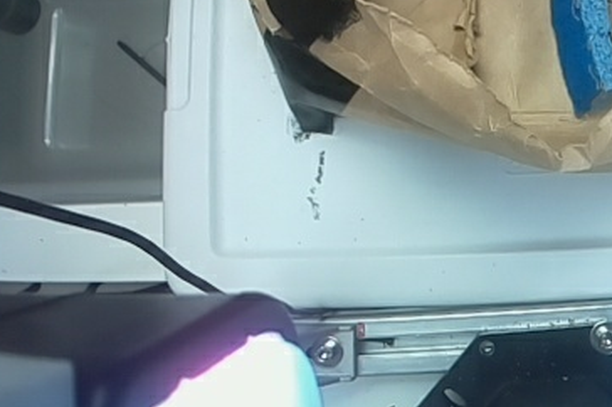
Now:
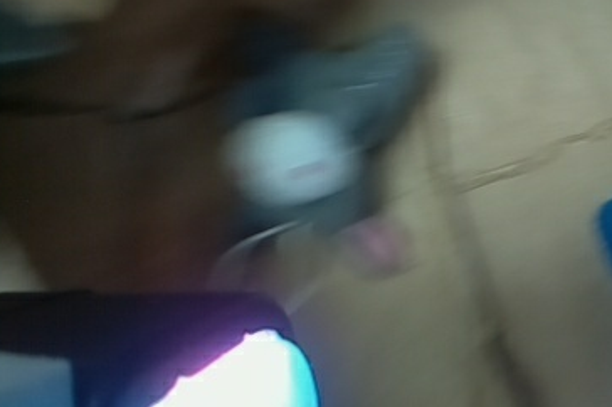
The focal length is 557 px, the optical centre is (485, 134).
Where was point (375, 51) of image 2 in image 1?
out of view
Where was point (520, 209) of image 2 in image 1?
out of view
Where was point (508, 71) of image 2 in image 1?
out of view
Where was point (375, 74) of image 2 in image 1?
out of view
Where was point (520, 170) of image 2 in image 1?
out of view
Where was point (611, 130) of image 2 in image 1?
out of view
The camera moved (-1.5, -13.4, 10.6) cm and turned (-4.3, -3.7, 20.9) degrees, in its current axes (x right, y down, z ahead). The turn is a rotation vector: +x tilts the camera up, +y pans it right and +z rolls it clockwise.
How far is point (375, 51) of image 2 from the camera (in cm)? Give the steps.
Same point in image 1: out of view, so can't triangulate
Depth ≈ 17.5 cm
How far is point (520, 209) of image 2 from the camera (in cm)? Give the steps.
Same point in image 1: out of view, so can't triangulate
Depth ≈ 18.2 cm
